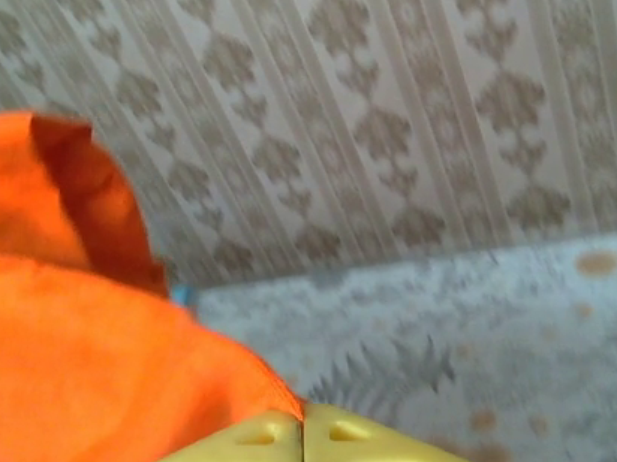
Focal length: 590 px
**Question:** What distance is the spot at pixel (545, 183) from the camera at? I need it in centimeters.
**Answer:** 64.3cm

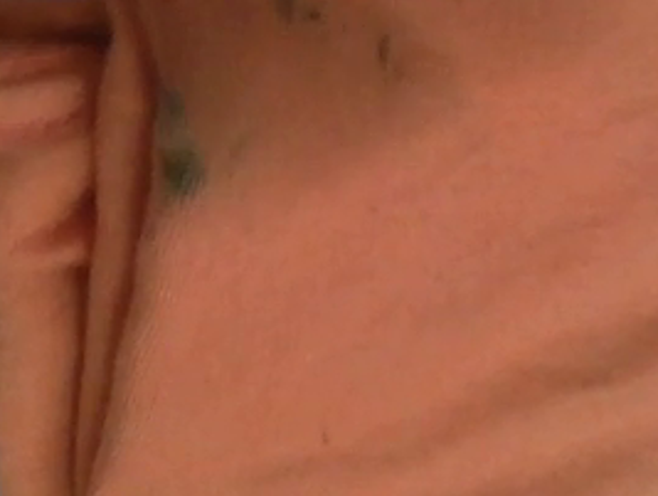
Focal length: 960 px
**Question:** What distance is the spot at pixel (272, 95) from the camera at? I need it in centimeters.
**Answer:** 9.5cm

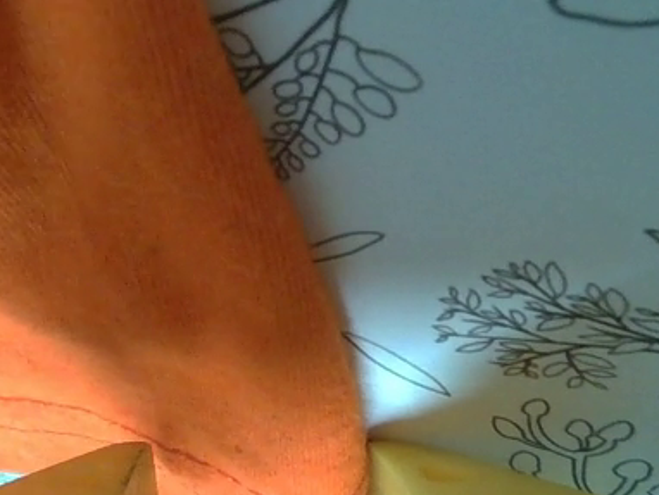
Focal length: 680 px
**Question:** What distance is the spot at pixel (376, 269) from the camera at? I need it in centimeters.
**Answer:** 6.4cm

